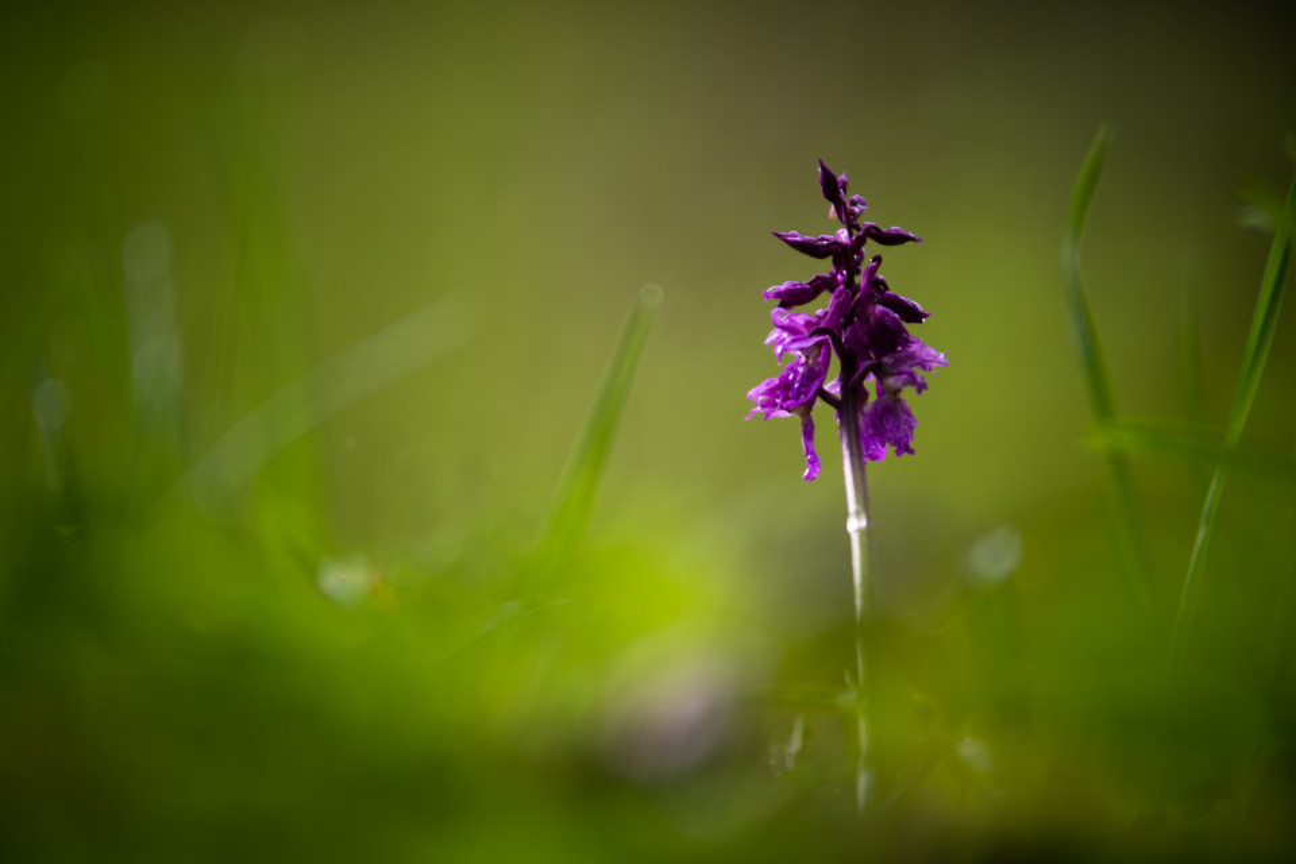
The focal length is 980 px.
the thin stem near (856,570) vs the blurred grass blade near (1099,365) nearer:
the thin stem
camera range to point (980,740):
14.4 centimetres
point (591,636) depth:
19.0 centimetres
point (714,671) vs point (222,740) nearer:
point (222,740)
